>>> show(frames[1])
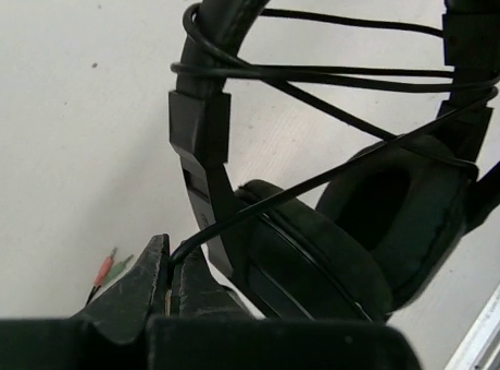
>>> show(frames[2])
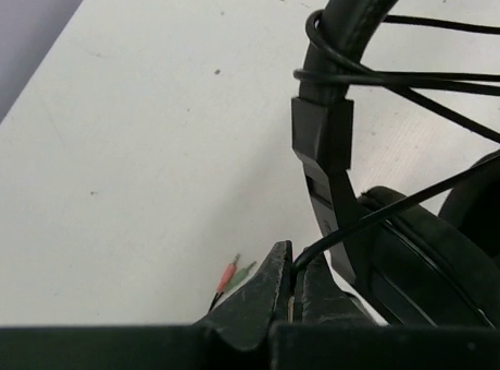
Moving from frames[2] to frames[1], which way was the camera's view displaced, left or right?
right
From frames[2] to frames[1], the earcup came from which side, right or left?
right
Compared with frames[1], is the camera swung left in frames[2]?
yes
